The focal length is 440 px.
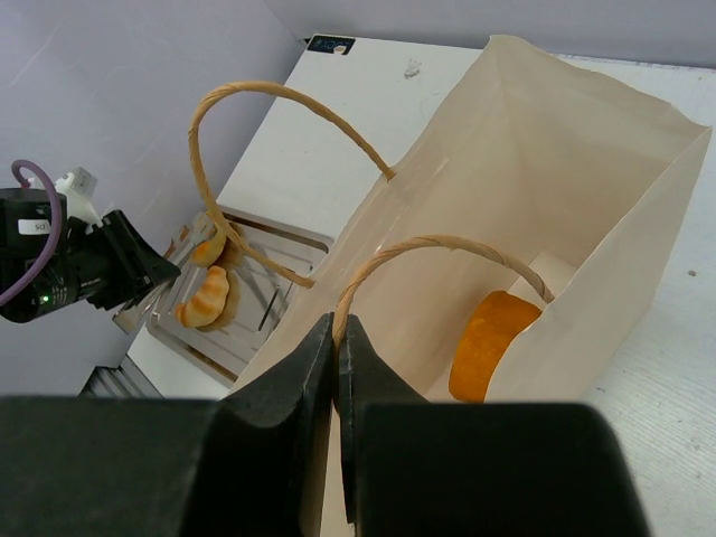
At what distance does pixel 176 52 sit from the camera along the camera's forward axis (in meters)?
0.712

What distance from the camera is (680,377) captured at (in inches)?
15.56

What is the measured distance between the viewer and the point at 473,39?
0.631 meters

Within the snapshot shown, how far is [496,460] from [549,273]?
1.495ft

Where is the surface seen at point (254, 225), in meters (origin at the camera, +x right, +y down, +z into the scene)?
(-0.175, -0.084, 0.740)

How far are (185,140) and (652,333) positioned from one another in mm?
753

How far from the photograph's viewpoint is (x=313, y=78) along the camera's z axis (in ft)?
2.591

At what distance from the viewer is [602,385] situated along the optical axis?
0.423 m

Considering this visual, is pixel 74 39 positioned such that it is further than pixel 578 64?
Yes

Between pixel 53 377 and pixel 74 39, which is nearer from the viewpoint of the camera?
pixel 74 39

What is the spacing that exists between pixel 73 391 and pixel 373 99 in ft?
2.445

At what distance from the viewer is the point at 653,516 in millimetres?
374

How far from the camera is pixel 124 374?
2.616 feet

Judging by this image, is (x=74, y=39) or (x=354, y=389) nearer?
(x=354, y=389)

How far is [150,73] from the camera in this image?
0.696 metres

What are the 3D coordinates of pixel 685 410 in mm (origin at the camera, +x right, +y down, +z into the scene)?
(292, 120, 387)

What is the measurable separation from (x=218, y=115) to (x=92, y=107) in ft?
0.700

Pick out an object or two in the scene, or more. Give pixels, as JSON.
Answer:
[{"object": "bag", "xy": [503, 168]}]
